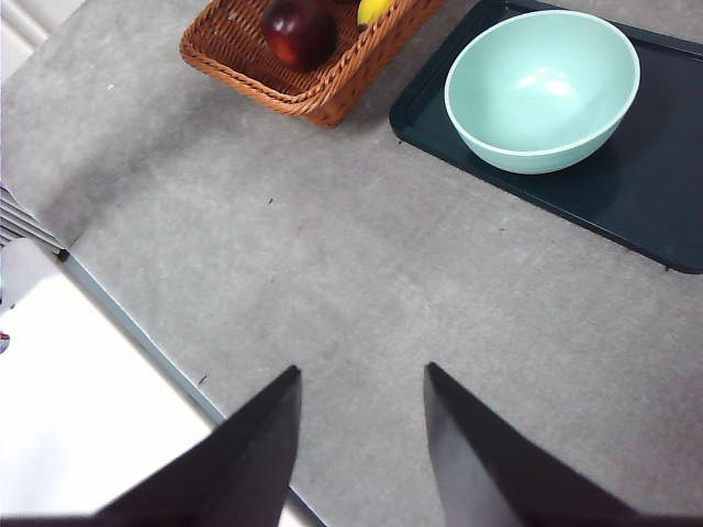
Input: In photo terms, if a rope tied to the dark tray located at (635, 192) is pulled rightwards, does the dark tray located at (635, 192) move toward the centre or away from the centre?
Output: Away from the centre.
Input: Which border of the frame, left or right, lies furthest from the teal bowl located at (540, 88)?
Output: Left.
